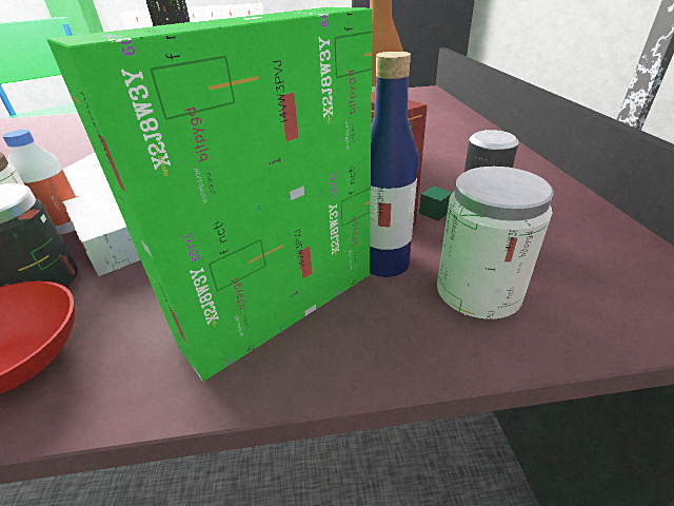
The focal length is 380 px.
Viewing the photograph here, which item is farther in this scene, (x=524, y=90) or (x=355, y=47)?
(x=524, y=90)

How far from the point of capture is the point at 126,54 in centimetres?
20.5

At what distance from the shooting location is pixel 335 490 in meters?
0.894

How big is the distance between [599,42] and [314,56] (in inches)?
105.46

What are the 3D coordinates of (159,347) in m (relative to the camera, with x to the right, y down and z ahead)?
(-0.175, 0.093, 0.380)

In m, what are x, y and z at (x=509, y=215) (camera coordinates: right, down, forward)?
(0.143, -0.031, 0.319)

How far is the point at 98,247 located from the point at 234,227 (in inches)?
10.32

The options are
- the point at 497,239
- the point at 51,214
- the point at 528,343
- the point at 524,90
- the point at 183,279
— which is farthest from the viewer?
the point at 524,90

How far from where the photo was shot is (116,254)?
0.477 m

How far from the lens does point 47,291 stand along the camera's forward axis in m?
0.402

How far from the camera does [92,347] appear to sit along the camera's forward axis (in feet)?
1.259

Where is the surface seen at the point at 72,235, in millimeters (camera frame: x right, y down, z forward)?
(-383, -25, 557)

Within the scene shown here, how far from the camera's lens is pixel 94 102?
204 millimetres

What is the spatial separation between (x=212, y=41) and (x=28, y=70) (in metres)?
2.336

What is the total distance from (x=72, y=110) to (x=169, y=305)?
2.201m

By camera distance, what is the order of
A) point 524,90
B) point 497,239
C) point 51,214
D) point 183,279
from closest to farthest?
point 183,279, point 497,239, point 51,214, point 524,90

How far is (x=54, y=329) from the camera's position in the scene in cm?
39.5

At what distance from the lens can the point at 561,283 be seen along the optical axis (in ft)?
1.417

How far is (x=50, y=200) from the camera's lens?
53.2cm

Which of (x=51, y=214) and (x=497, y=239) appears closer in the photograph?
(x=497, y=239)

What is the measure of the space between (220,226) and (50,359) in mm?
214

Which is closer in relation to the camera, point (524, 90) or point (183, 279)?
point (183, 279)

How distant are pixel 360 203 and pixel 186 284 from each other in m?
0.184
